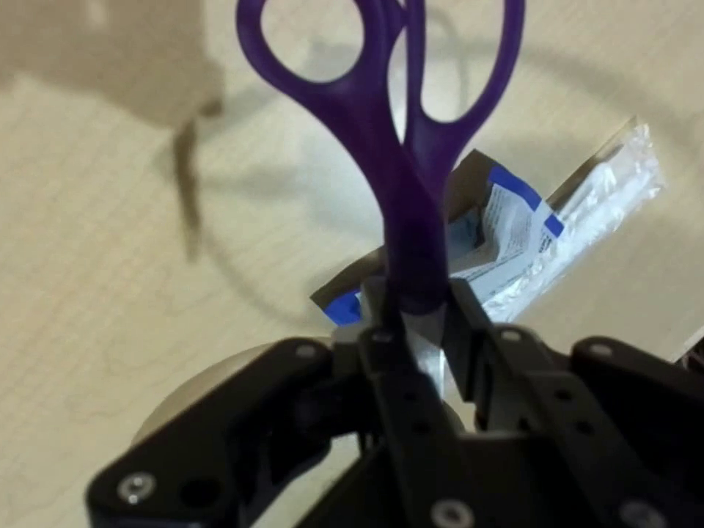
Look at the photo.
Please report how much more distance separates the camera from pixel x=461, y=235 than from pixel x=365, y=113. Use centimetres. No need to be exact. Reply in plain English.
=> Approximately 15 centimetres.
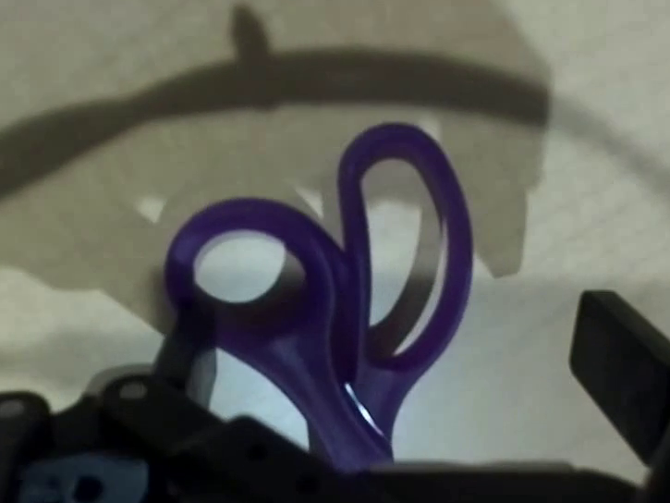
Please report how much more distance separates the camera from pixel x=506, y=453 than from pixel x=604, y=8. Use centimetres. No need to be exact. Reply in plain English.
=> Approximately 3 centimetres.
